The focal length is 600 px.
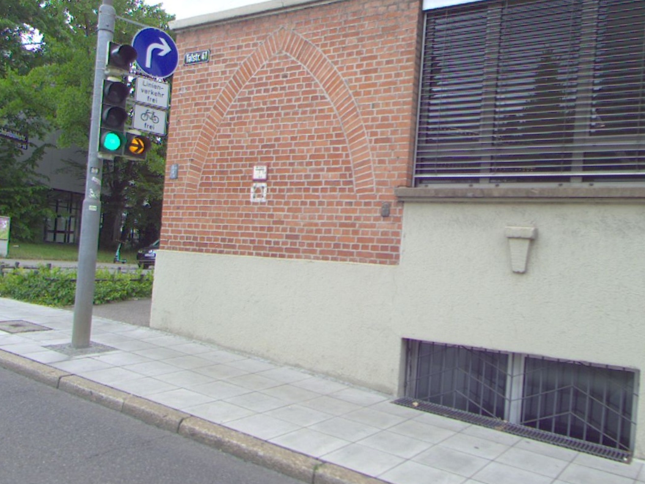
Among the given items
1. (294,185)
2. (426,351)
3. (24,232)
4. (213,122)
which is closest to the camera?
(426,351)

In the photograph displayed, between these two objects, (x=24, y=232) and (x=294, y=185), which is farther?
(x=24, y=232)

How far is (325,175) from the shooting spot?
23.7ft

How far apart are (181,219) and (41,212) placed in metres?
32.1

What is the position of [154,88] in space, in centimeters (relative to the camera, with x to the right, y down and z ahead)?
(-206, -182, 774)

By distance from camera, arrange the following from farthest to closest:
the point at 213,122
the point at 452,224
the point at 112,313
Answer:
1. the point at 112,313
2. the point at 213,122
3. the point at 452,224

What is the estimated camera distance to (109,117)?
7.13m

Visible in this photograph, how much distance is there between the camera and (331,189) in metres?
7.16

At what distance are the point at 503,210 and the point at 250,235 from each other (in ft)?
11.0

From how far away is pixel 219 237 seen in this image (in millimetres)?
8205

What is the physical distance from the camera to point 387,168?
22.1ft

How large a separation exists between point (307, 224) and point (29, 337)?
12.0ft

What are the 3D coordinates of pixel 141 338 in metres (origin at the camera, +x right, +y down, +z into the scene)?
(-2.37, 1.23, 8.12)

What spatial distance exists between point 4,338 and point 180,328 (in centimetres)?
205

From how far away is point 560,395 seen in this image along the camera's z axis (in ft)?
18.4

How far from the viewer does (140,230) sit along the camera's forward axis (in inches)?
1775

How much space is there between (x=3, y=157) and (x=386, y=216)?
3810 centimetres

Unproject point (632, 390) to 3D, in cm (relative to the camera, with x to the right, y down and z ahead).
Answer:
(317, 146, 589)

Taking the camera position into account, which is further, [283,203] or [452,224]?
[283,203]

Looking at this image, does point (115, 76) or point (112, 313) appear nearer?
point (115, 76)

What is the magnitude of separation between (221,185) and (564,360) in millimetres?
4864

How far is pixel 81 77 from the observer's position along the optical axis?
42.9ft

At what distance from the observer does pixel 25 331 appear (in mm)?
7972
